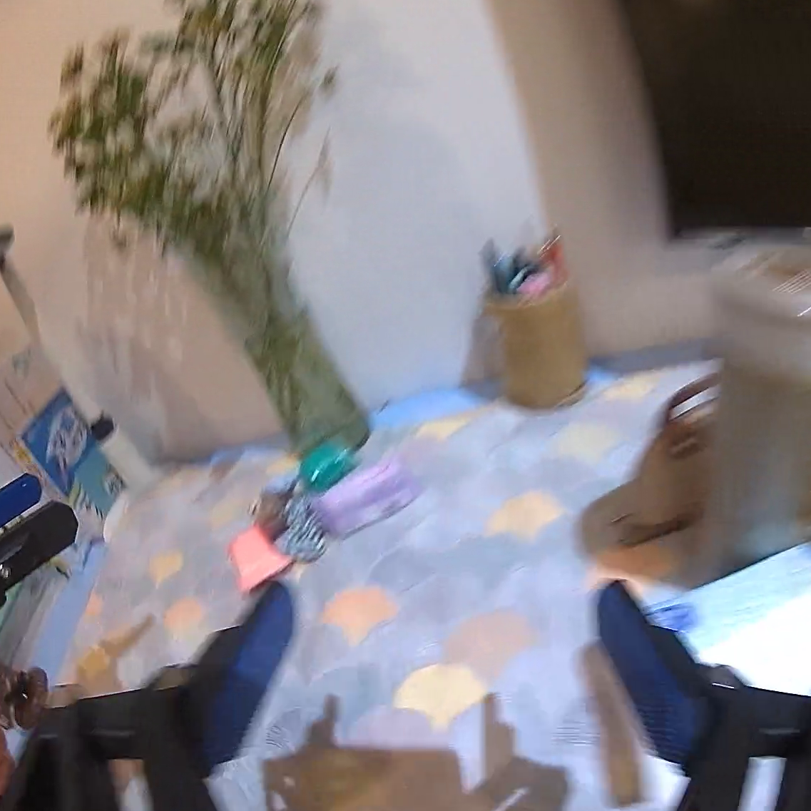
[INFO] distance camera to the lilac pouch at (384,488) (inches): 14
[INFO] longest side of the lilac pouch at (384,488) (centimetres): 8
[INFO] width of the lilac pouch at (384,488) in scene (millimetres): 46
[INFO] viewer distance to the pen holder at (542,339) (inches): 15
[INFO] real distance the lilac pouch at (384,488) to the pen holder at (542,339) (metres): 0.19
